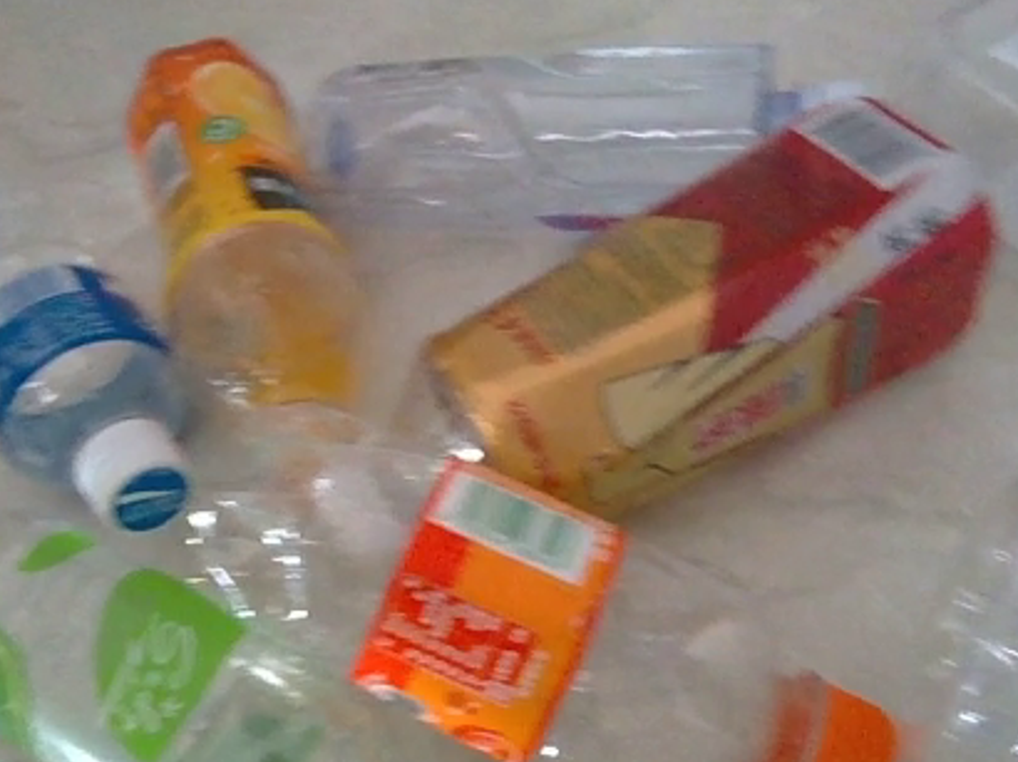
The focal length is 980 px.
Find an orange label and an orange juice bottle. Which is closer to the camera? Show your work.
Orange label: pixel (500, 584), depth ≈ 19.7 cm
Orange juice bottle: pixel (264, 291), depth ≈ 29.8 cm
Comparison: 19.7 < 29.8
Answer: orange label
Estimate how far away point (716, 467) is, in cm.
28.1
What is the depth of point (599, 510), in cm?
25.4
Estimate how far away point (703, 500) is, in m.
0.276
